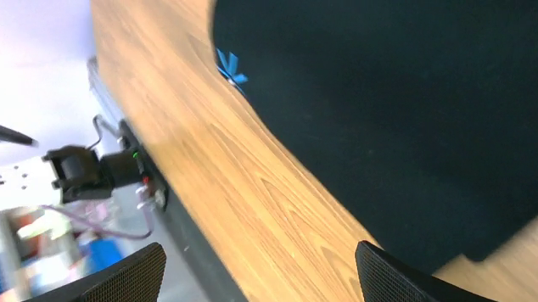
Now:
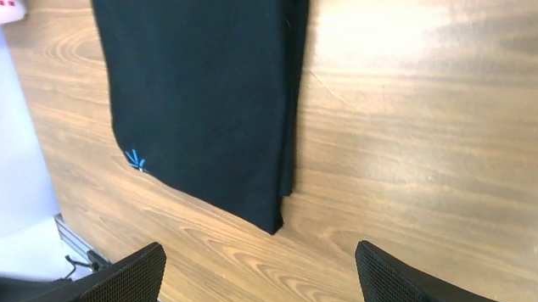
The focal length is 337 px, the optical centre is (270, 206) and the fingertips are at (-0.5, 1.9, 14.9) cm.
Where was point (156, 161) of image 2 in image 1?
[265, 93]
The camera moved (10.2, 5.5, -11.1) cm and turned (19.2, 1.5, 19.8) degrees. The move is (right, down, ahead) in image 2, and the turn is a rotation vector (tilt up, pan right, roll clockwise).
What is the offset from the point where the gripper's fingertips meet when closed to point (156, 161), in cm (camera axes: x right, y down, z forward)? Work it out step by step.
In image 1: (265, 93)
Lens distortion: small
Without the rotation = (265, 93) rotated by (-19.2, -1.5, -19.8) degrees = (239, 217)
Parallax in x = 239 - 156 = 83 px
Pixels from centre = 239 - 270 = -31 px
Depth = (focal length * move right - pixels from centre * move ahead) / parallax = (337 * 10.2 - (-31) * (-11.1)) / 83 = (3437.4 - 344.1) / 83 = 3093.3 / 83 = 37.3 cm
Right of the camera = (x - centre x) * depth / focal length = (156 - 270) * 37.3 / 337 = -12.6 cm
Down from the camera = (y - centre y) * depth / focal length = (161 - 206) * 37.3 / 337 = -5.0 cm
Offset = (right, down, depth) - fingertips = (-12.6, -5.0, 37.3) - (-0.5, 1.9, 14.9) = (-12.1, -6.9, 22.4) cm
Would the fingertips close on that exact spot? no
